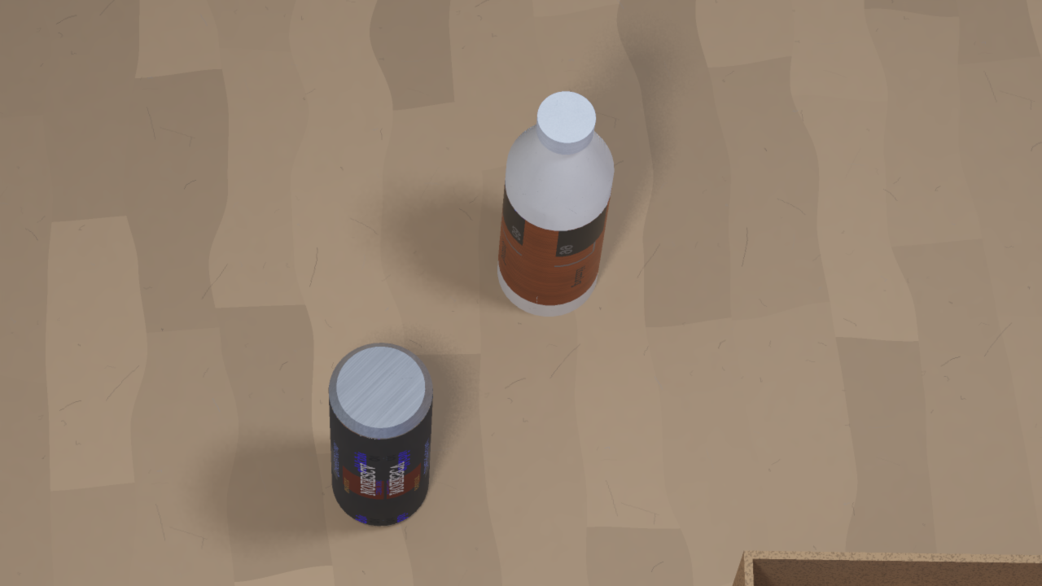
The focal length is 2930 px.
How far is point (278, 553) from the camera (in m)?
1.587
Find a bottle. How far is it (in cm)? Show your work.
Pixel: (554, 208)
Edge pixels: (503, 196), (607, 211)
Apparent span = √((607 - 503)² + (211 - 196)²) = 105 px
Physical span ≈ 5.6 cm
Depth = focal length × physical span / apparent span = 2930 × 5.6 / 105 = 156.3 cm
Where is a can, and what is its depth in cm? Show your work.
Pixel: (380, 433)
Edge pixels: (330, 434), (431, 434)
Apparent span = 431 - 330 = 101 px
Physical span ≈ 5.1 cm
Depth = focal length × physical span / apparent span = 2930 × 5.1 / 101 = 148.0 cm
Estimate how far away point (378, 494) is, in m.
1.548
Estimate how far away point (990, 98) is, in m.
1.727
